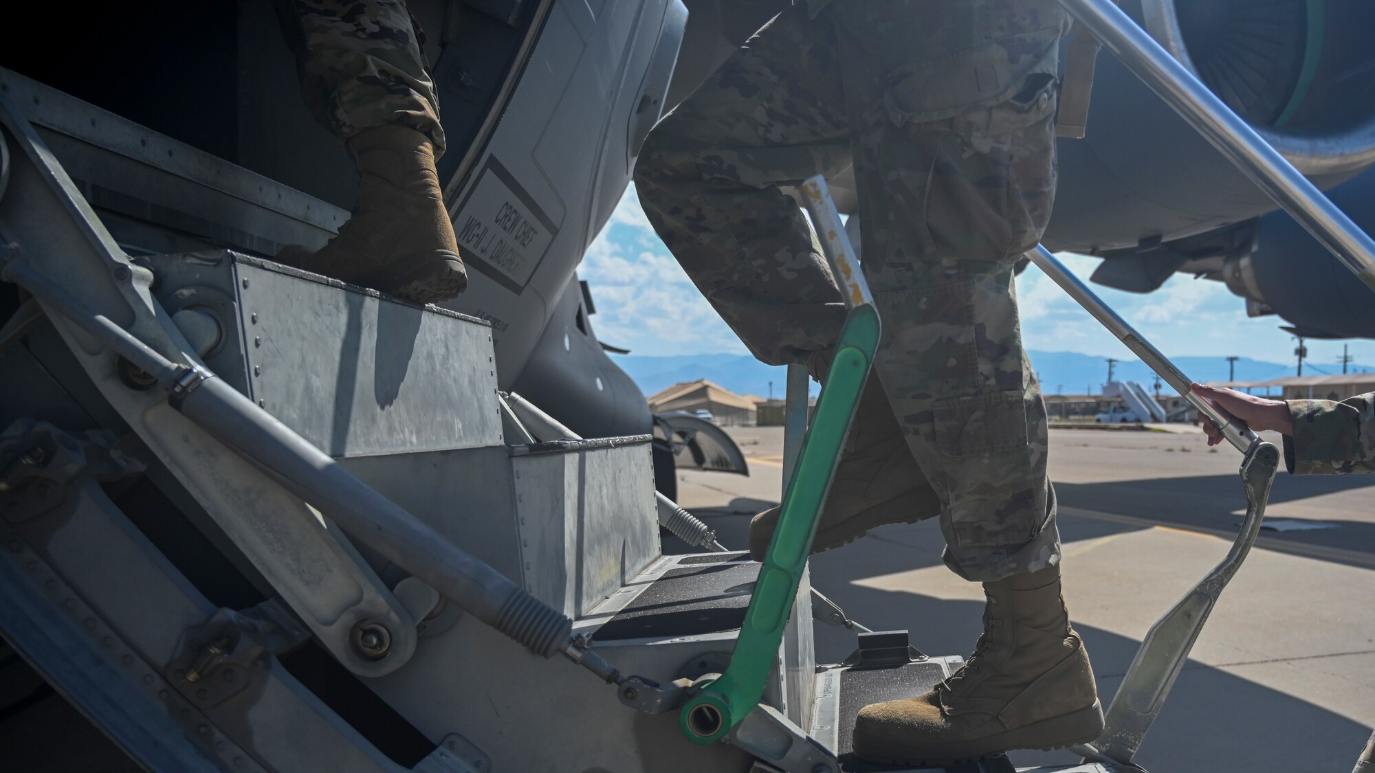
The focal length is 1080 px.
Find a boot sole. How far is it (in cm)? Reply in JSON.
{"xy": [1006, 741], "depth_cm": 137.0}
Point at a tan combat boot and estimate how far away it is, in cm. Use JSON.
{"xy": [997, 688], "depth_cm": 137.7}
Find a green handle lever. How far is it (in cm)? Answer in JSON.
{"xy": [786, 538], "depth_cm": 116.6}
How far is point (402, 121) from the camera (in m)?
1.541
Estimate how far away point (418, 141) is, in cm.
155.5
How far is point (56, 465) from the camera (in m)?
1.108
